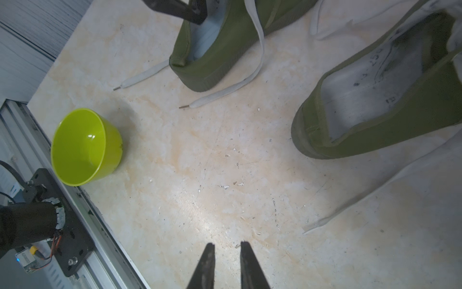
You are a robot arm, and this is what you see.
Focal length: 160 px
### What movement along the gripper's own three axes takes its tips to the shoe near <388, 96>? (in cm) Use a full sentence.
In the tool frame, the shoe near <388, 96> is offset from the fingertips by 17.8 cm right, 5.8 cm up and 12.7 cm forward.

### How far away along the pointing direction is the insole near <204, 38> from the gripper fingertips? (in cm) Use a full sentence.
The approach-axis offset between the TCP and the insole near <204, 38> is 17.7 cm.

### How far from the tips of my gripper is the lime bowl near <87, 149>? (in cm) Use a full sentence.
Right now, the lime bowl near <87, 149> is 32.5 cm from the gripper tips.

### Give me the in-plane correction for aiming the gripper at the insole near <204, 38>. (in cm) Use a full sentence.
To point right at the insole near <204, 38>, I need to shift 3.2 cm left and 11.6 cm up.

